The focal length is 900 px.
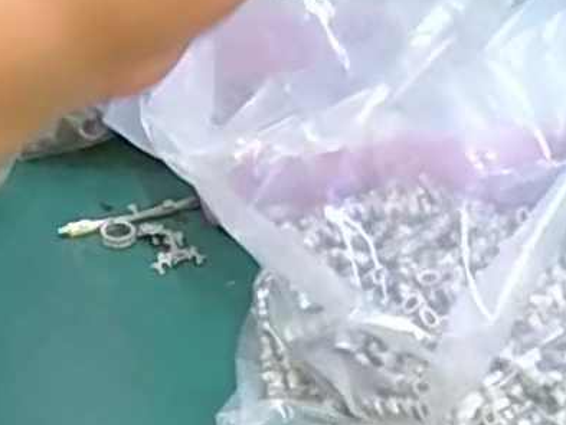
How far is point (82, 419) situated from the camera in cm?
45.9

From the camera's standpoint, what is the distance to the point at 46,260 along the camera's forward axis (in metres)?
0.559

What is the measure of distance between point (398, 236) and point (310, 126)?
0.188m

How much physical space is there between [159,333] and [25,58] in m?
0.305

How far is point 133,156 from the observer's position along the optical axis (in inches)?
25.87

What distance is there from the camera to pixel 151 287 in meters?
0.552

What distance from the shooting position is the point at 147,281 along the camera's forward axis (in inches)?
21.89

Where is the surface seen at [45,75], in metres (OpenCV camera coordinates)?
(-0.063, -0.036, 0.232)

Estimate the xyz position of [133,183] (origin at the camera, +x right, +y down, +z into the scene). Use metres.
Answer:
(-0.106, -0.020, 0.631)

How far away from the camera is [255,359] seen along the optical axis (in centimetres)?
49.5

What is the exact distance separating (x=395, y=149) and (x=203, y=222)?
0.136 m

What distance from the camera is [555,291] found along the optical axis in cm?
53.5

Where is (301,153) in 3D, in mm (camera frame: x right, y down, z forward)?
(6, -23, 351)

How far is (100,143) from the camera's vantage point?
0.666 metres

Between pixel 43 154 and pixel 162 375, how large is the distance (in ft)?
0.800

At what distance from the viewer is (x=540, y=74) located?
1.381ft

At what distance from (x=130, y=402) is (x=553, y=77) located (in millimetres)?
257
